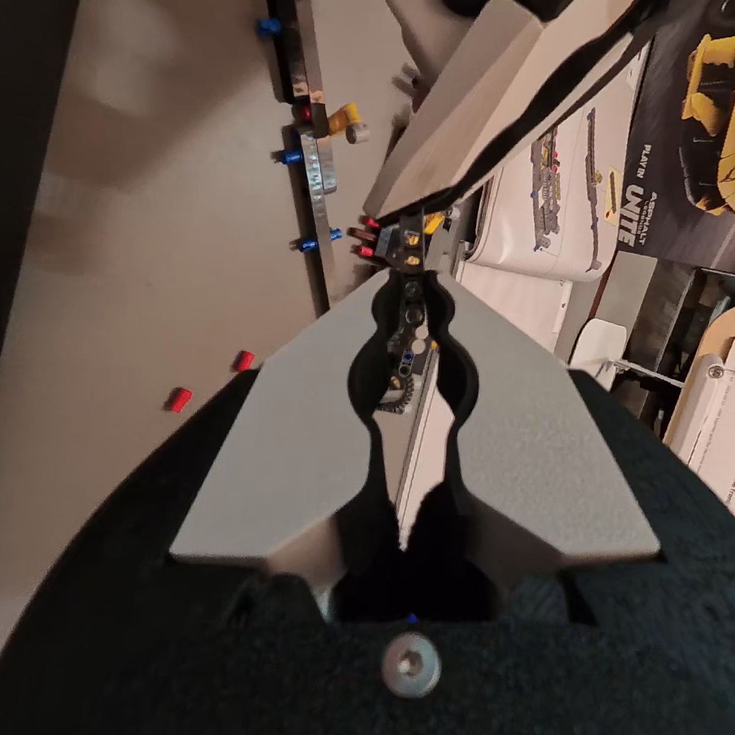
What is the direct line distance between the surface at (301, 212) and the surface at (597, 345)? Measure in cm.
45.0 centimeters
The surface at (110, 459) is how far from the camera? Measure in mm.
213 millimeters
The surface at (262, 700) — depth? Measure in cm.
5.1 centimeters
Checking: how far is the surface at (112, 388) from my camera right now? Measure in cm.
20.3 centimeters
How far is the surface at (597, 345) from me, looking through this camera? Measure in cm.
55.5 centimeters
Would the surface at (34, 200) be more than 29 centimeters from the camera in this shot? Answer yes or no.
no
